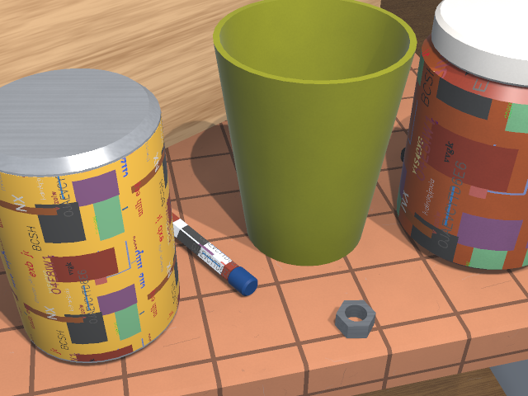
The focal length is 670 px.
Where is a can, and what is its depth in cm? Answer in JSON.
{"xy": [87, 213], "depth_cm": 24.4}
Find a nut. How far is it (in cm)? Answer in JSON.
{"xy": [356, 312], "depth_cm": 31.8}
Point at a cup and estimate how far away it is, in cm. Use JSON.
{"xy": [310, 125], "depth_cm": 28.2}
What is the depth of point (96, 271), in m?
0.262
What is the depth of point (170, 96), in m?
0.414
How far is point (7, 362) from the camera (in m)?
0.299
